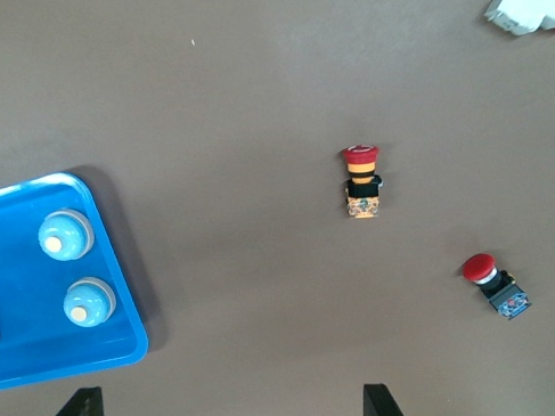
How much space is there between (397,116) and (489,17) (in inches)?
5.01

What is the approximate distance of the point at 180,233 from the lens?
0.55 metres

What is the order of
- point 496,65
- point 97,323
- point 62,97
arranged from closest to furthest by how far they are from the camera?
point 496,65 → point 62,97 → point 97,323

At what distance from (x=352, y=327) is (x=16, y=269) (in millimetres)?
452

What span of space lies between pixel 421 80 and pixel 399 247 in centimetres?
19.0

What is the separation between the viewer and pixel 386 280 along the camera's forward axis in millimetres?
543

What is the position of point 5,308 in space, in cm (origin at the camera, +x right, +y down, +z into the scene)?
(-37.9, 13.9, 59.0)

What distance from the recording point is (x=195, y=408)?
2.004ft

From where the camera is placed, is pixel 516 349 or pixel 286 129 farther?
pixel 516 349

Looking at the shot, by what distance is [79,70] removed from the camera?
50.4cm

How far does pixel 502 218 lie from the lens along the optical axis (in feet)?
1.69

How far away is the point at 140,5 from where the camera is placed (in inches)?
19.03

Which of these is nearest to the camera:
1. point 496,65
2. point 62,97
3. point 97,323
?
point 496,65

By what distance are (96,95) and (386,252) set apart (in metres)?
0.39

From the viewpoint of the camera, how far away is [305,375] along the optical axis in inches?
22.98

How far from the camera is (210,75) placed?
1.629 ft

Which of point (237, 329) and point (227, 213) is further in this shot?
point (237, 329)

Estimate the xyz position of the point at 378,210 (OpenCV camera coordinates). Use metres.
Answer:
(0.118, 0.003, 0.521)

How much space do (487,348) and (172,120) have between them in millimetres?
479

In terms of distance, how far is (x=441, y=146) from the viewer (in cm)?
49.9

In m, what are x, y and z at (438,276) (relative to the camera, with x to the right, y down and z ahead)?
(0.195, 0.083, 0.536)

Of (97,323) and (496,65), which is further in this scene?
(97,323)

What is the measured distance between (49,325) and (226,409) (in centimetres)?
27.4
